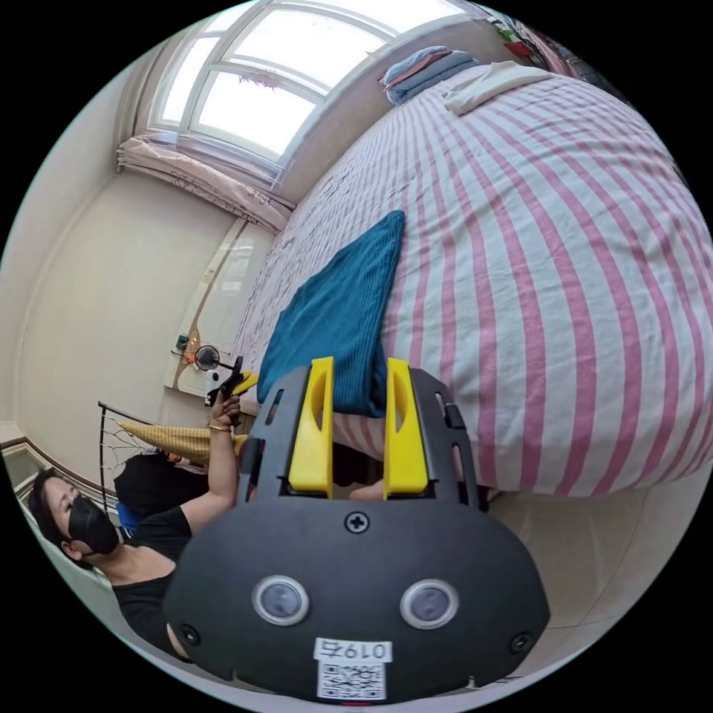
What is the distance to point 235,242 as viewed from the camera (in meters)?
2.021

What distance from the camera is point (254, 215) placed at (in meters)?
1.965

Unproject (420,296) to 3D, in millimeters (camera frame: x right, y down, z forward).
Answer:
(76, -83, 247)

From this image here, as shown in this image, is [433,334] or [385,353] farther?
[385,353]

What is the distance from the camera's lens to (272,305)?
1.073 meters

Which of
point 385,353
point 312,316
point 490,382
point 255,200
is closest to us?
point 490,382

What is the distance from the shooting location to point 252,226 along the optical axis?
83.92 inches

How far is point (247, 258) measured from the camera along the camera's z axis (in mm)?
2090

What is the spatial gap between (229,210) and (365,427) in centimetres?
307.7

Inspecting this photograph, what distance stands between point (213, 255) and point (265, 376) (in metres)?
2.248

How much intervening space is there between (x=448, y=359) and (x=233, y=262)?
2.644m

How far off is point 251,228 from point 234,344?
1.543 meters

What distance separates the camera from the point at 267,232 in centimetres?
223.7

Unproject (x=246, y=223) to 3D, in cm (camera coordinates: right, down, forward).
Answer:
(-144.5, -179.0, 209.4)

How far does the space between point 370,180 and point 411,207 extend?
0.424m

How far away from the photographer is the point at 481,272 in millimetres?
182

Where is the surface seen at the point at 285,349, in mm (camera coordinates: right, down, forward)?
(-215, -40, 584)

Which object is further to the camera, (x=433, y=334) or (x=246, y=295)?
(x=246, y=295)

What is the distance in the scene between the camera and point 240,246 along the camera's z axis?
2.050 m

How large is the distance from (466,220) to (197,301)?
8.021 ft

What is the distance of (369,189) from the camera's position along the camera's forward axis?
533 mm

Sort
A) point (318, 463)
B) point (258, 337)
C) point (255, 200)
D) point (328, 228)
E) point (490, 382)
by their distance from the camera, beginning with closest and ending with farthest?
1. point (318, 463)
2. point (490, 382)
3. point (328, 228)
4. point (258, 337)
5. point (255, 200)
